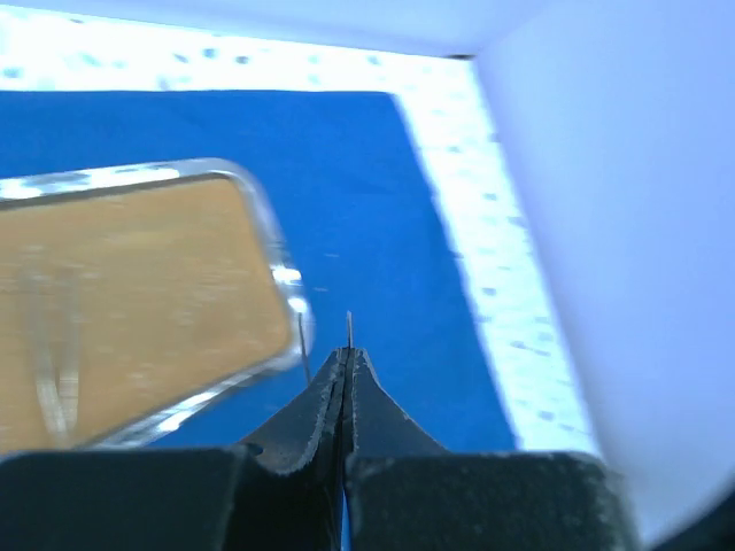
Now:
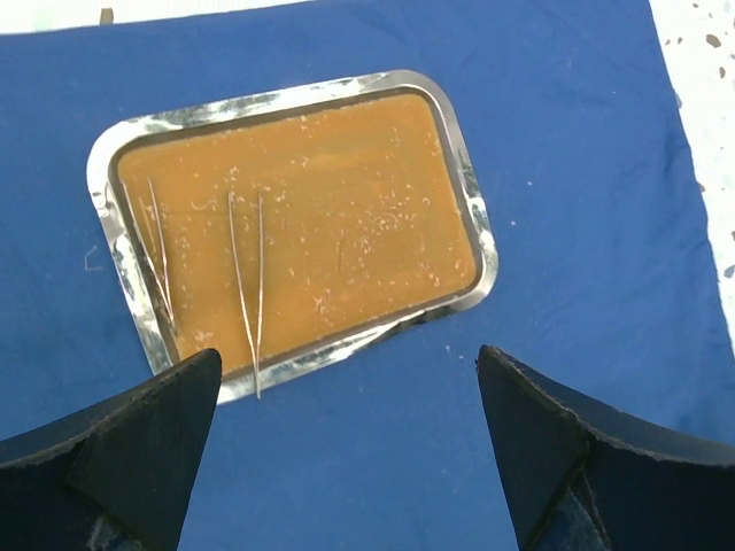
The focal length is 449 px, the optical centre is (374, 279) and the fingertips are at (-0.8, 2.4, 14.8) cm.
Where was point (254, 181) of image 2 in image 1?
[58, 259]
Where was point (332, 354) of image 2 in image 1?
[155, 429]
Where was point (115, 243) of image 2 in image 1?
out of view
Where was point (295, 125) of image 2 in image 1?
[104, 204]
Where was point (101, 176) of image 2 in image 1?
out of view
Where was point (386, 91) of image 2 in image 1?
[198, 175]
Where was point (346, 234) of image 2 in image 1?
[164, 308]
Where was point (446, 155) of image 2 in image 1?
[257, 232]
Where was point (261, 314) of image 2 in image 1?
[74, 397]
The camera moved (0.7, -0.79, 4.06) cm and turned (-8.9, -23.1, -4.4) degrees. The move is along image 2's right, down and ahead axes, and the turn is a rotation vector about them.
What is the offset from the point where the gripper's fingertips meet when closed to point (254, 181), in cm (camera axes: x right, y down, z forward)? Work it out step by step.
Match in image 1: (58, 259)
Lens distortion: small, but the point shifts too little to triangulate reliably
Depth by eye ≈ 30.9 cm
Right of the camera = (x - centre x) × depth / focal length = (254 - 374) × 30.9 / 449 = -8.3 cm
Down from the camera = (y - centre y) × depth / focal length = (181 - 279) × 30.9 / 449 = -6.7 cm
From the fingertips = (right, down, depth) - fingertips = (-8.3, -6.7, 30.9) - (-0.8, 2.4, 14.8) = (-7.5, -9.1, 16.1) cm
Between the fingers? no
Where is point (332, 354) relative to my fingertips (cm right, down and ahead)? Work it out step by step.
Match in image 1: (155, 429)
Lens distortion: small
Without the rotation = (155, 429) rotated by (8.9, 23.1, 4.4) degrees = (348, 335)
Disparity in y = 335 - 354 = -19 px
Pixels from centre = 335 - 279 = 56 px
Depth = (focal length × move down - pixels from centre × move ahead) / disparity = (449 × (-0.79) - 56 × 4.06) / (-19) = (-354.71 - 227.36) / (-19) = -582.07 / (-19) = 30.6 cm
Right of the camera = (x - centre x) × depth / focal length = (332 - 374) × 30.6 / 449 = -2.9 cm
Down from the camera = (y - centre y) × depth / focal length = (354 - 279) × 30.6 / 449 = 5.1 cm
From the fingertips = (right, down, depth) - fingertips = (-2.9, 5.1, 30.6) - (-0.8, 2.4, 14.8) = (-2.1, 2.7, 15.8) cm
Between the fingers? no
